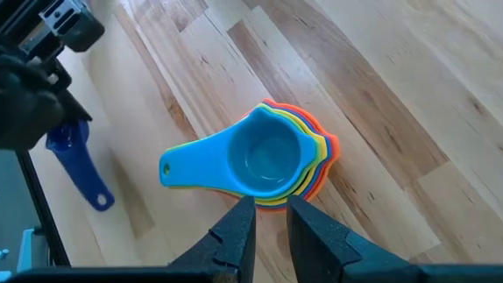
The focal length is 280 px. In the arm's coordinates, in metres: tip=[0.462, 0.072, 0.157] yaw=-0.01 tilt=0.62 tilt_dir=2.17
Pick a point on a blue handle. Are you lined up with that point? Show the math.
Blue handle: at (67, 139)
Where the gripper would land, going straight down: (325, 202)
Gap right in the image ≈ -0.260 m
Gap up in the image ≈ 0.064 m
Image right, in the arm's axes = (cos(yaw), sin(yaw)) = (cos(-0.01), sin(-0.01)) = (1.000, -0.010)
Image up, in the arm's axes = (-sin(yaw), cos(yaw)) = (0.010, 1.000)
Move = gap right · image right + gap up · image up = -0.260 · (1.000, -0.010) + 0.064 · (0.010, 1.000) = (-0.259, 0.067) m
Target = tip + move = (0.462, 0.072) + (-0.259, 0.067) = (0.203, 0.139) m
Distance to move = √((-0.259)² + 0.067²) = 0.268 m
Lined up (within 0.02 m)? 0.268 ≥ 0.02, so no
